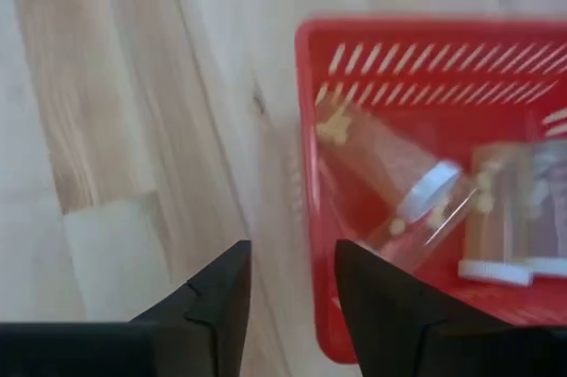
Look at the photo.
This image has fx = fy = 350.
Which way, up or down in its own camera frame, should the end effector shift to point directly at the white cap at 432,187?
Up.
In this picture, the white cap at 432,187 is left of the gripper or right?
Right.
Please state the horizontal and vertical adjustment that aligns the gripper's axis with the red basket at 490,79. (in millimetres) Roughly is fine.
95 millimetres to the right and 50 millimetres up.
How far ahead along the tool axis is the red basket from the TCP (millimetres)? Roughly is fine.
72 millimetres.
